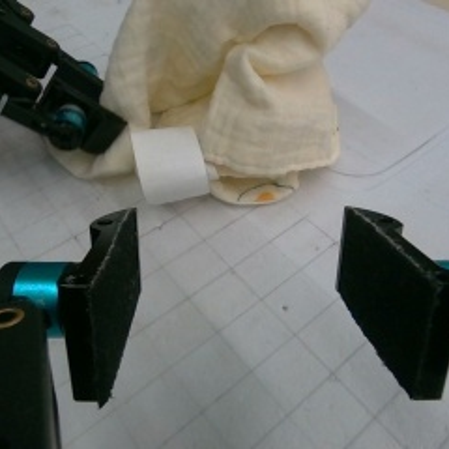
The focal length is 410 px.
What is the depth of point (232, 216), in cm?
20.0
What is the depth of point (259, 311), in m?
0.168
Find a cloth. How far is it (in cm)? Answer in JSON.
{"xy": [216, 68], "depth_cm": 18.7}
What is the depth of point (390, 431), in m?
0.139
